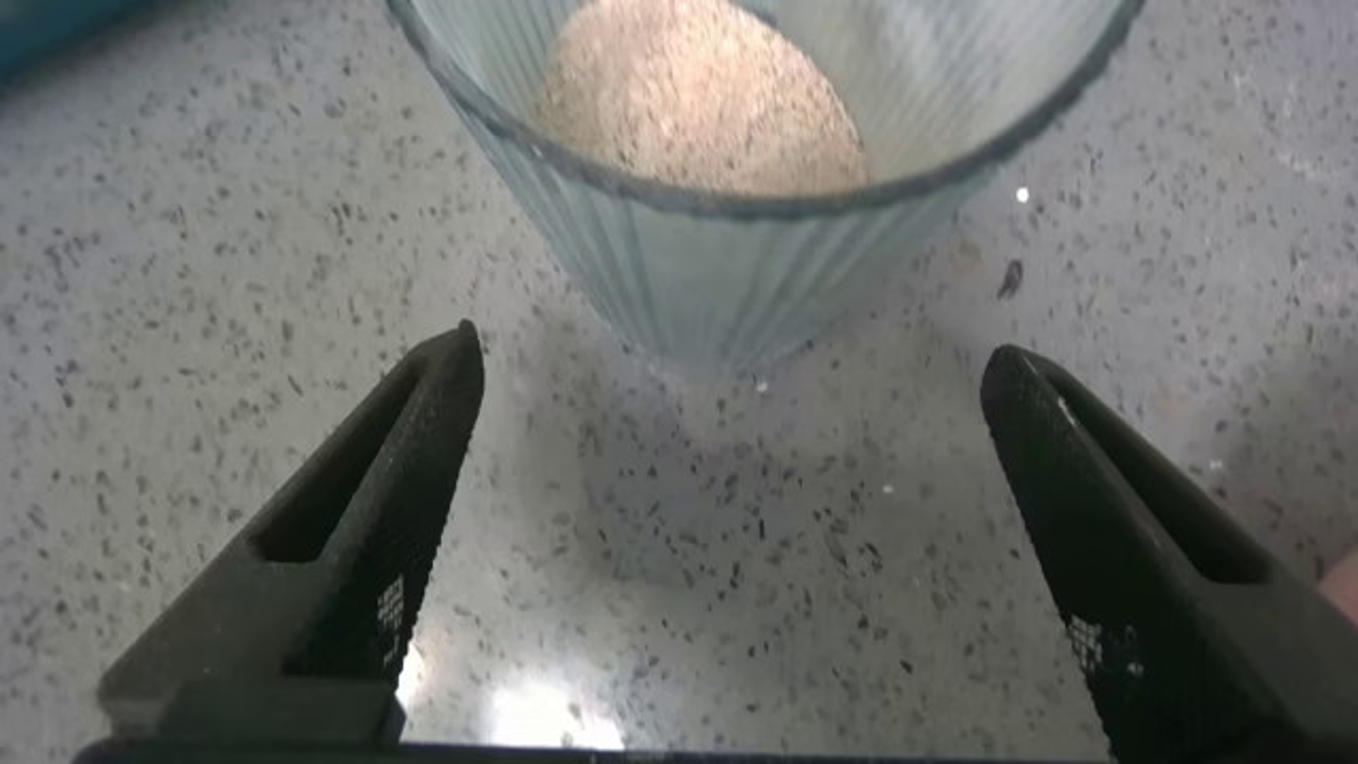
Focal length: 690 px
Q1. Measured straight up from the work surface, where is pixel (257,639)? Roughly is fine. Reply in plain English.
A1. Pixel (257,639) is 10 centimeters above the work surface.

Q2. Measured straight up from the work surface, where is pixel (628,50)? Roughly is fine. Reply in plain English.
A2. Pixel (628,50) is 4 centimeters above the work surface.

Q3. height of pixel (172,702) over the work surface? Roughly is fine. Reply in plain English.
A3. Measured up from the work surface, pixel (172,702) is at 10 centimeters.

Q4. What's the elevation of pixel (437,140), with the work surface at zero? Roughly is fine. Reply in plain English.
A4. Relative to the work surface, the height of pixel (437,140) is 0 centimeters.

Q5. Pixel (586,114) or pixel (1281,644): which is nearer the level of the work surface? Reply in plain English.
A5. Of pixel (586,114) and pixel (1281,644), pixel (586,114) is lower.

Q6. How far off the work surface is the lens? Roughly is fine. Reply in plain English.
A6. The lens's height over the work surface is 17 centimeters.

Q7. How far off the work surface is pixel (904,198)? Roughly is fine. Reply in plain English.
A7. Measured up from the work surface, pixel (904,198) is at 11 centimeters.

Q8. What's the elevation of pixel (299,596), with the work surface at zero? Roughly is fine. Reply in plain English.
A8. Measured up from the work surface, pixel (299,596) is at 10 centimeters.

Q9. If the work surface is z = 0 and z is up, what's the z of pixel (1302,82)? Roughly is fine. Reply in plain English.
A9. Measured up from the work surface, pixel (1302,82) is at 0 centimeters.

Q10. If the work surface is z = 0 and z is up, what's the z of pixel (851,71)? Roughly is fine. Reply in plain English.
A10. Relative to the work surface, the height of pixel (851,71) is 4 centimeters.

